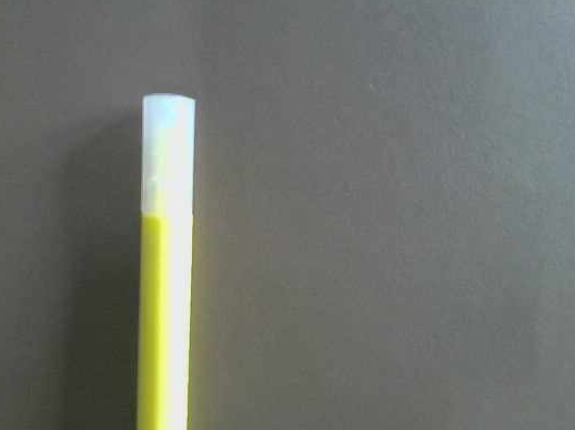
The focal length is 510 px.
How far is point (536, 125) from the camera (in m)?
0.169
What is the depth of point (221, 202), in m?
0.165
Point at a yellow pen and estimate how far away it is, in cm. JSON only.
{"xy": [169, 113], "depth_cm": 15.2}
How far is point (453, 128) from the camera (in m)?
0.168
